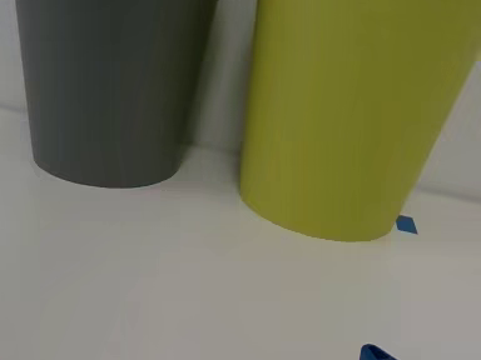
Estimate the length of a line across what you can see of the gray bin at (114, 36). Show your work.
Physical size ≈ 16.6 cm
Edges: (19, 33), (201, 64)
Size in the image = √((201 - 19)² + (64 - 33)²) = 185 px
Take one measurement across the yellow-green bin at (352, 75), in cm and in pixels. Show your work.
Physical size ≈ 16.3 cm
Edges: (251, 80), (454, 99)
Size in the image = √((454 - 251)² + (99 - 80)²) = 204 px
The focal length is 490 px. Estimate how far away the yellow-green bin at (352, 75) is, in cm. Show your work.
Distance from the camera = focal length × physical size / size in the image = 490 × 16.3 / 204 = 39.2 cm
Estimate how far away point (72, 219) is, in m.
0.409
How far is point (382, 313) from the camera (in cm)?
34.8
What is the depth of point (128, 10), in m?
0.385
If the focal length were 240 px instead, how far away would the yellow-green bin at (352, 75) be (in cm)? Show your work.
Distance from the camera = focal length × physical size / size in the image = 240 × 16.3 / 204 = 19.2 cm
